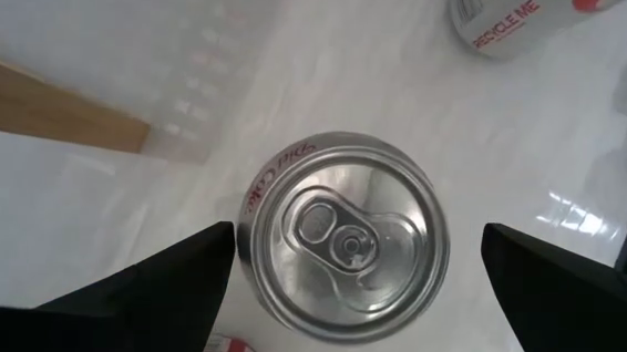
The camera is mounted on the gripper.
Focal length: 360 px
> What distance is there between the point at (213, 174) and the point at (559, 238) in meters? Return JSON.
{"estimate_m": 0.22}
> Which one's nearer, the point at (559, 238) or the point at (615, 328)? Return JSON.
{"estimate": "point at (615, 328)"}
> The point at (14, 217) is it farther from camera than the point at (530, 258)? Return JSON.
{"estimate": true}
